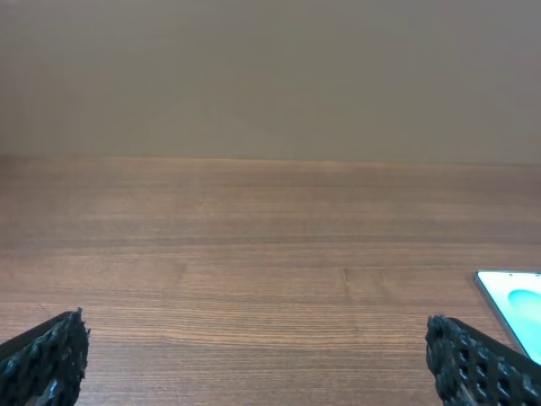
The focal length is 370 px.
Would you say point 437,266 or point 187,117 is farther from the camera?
point 187,117

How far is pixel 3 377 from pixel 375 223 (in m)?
0.44

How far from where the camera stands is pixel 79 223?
1.480 ft

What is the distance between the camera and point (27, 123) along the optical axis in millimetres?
611

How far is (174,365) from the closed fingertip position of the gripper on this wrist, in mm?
220

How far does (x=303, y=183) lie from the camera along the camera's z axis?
0.56 metres

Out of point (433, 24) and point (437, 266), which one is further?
point (433, 24)

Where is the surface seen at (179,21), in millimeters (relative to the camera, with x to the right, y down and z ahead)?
(-133, -265, 531)

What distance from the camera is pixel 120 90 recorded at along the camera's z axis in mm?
582

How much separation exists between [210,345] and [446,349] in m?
0.24

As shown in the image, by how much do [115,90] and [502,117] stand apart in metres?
0.63

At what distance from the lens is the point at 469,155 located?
0.63 metres

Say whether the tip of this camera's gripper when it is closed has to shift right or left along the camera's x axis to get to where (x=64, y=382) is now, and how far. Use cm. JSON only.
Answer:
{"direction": "left", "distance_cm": 4.6}

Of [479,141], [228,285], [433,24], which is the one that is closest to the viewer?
[228,285]

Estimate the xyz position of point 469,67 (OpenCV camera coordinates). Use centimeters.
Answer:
(30.4, -20.8, 56.0)

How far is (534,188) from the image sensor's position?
55.5 cm

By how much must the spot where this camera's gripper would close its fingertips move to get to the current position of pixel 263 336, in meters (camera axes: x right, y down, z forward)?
(-0.004, 0.079, 0.213)

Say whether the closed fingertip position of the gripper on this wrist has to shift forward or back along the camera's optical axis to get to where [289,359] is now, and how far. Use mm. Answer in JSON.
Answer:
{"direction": "forward", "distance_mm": 194}

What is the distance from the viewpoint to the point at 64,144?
63.0 cm

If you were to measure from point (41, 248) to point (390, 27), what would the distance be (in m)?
0.55

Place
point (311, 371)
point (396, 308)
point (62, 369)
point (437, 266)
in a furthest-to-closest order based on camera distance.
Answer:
point (437, 266), point (396, 308), point (311, 371), point (62, 369)

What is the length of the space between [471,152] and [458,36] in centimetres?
19.6

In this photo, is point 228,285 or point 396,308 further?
point 228,285

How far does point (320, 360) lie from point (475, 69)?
507 mm

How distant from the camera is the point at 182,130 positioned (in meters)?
0.61

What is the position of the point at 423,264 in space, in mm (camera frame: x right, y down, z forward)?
(164, 66, 395)

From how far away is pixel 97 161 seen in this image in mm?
617
